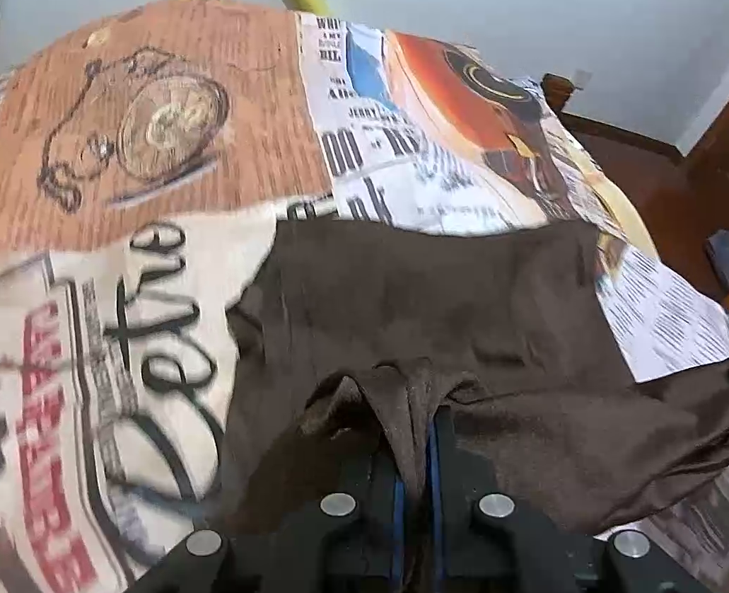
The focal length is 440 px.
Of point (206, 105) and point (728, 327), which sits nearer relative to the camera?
point (728, 327)

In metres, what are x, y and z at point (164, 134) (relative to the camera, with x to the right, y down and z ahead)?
(-0.217, -0.172, 0.405)

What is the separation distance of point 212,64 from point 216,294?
1.017ft

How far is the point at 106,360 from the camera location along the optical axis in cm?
26.8

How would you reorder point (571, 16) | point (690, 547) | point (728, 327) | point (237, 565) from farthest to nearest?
point (571, 16) → point (728, 327) → point (690, 547) → point (237, 565)

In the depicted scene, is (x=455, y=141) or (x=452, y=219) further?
(x=455, y=141)

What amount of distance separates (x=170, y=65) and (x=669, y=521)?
0.645 meters

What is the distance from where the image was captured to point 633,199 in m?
1.481

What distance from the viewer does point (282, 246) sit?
11.27 inches

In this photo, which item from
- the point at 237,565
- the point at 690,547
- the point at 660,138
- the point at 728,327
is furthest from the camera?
the point at 660,138

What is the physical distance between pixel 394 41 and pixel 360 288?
0.415 meters

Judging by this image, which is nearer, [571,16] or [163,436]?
[163,436]

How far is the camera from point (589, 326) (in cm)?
26.9

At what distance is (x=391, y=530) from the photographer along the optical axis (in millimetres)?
71

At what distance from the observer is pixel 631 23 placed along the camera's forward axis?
1175mm

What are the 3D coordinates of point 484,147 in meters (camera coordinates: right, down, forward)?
(0.134, -0.172, 0.461)

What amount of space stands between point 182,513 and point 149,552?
29 millimetres

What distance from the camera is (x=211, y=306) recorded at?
280 mm

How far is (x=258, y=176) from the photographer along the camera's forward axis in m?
0.380

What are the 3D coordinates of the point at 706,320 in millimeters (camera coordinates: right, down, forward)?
(309, 19, 305)

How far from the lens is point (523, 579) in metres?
0.052

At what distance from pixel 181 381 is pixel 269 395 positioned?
72 millimetres

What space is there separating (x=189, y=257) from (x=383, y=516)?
285 millimetres
